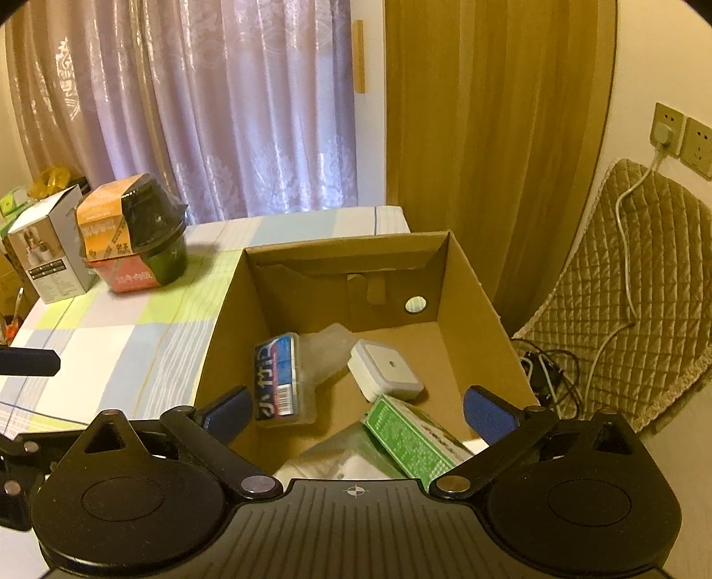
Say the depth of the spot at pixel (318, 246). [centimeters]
31.5 cm

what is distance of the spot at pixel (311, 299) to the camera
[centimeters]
36.1 cm

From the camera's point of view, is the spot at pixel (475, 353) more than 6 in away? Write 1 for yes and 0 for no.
1

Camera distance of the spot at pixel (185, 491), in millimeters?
50 mm

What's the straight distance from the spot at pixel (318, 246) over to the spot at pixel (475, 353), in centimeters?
17.6 cm

